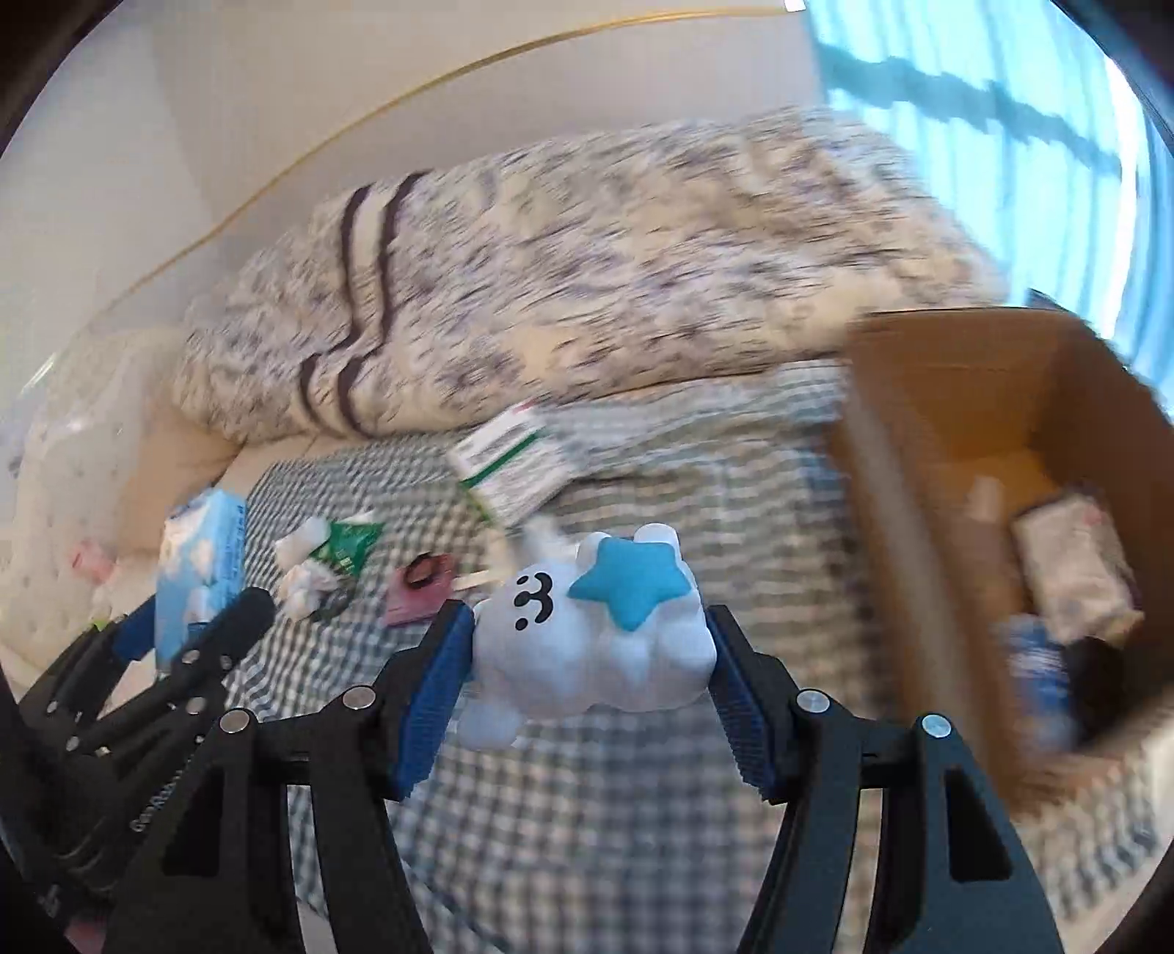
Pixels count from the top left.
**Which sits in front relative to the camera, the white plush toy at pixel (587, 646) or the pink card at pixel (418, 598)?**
The white plush toy

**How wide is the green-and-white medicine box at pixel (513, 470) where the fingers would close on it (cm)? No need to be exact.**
8 centimeters

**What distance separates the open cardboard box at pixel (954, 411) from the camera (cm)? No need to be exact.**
26 centimeters

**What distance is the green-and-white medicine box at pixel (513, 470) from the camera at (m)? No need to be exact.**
0.36 meters

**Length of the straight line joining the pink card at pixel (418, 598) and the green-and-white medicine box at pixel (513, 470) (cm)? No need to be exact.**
15 centimeters

